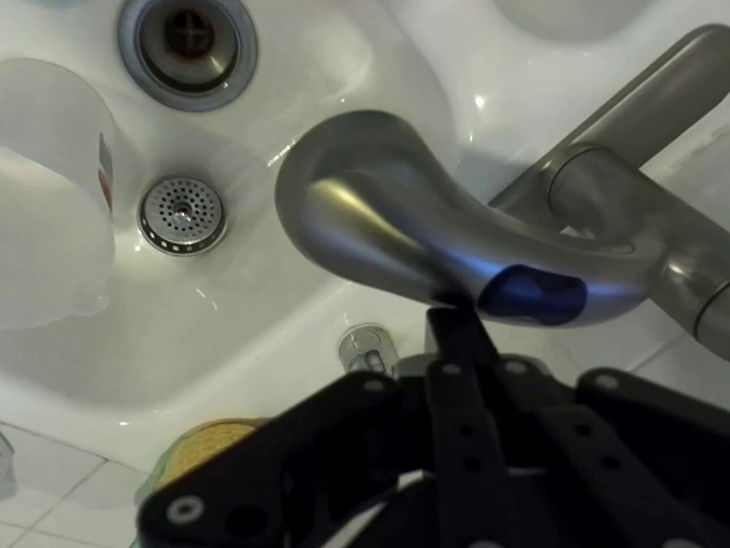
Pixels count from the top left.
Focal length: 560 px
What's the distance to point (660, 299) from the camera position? About 30.5 cm
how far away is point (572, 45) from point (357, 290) About 22.2 cm
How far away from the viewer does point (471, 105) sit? About 38.0 cm
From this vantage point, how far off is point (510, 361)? About 13.1 cm
